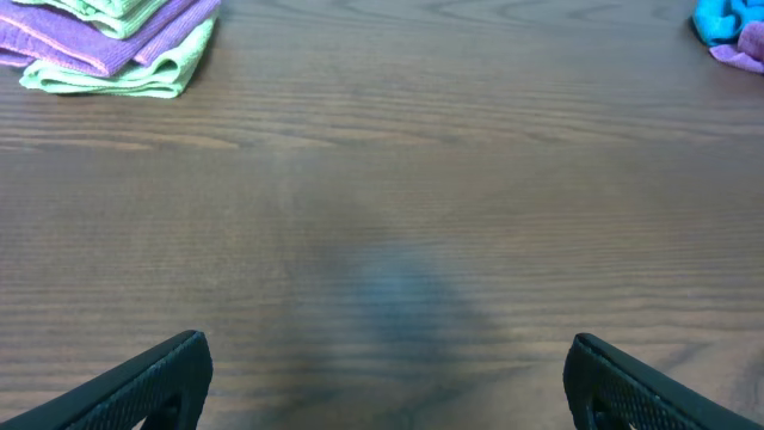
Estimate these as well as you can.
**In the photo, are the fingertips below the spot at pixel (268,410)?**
No

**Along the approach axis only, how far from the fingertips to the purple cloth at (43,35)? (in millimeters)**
239 millimeters

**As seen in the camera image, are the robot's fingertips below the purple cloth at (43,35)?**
Yes

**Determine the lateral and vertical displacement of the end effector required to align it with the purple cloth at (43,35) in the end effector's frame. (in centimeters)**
Left 24.9 centimeters and up 6.7 centimeters

